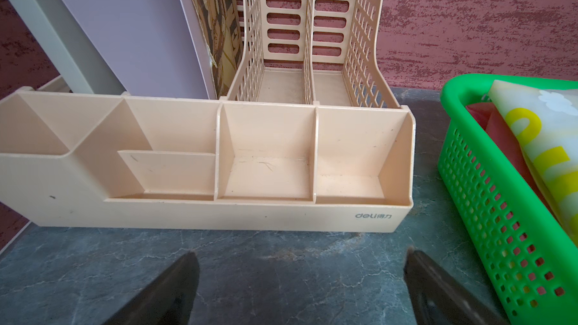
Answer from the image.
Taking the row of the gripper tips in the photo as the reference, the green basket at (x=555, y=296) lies below it.
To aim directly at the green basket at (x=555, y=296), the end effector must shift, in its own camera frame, down.
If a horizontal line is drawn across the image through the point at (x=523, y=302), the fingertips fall above it.
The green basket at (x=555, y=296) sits 12.3 centimeters from the camera.
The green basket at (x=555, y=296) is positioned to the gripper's right.
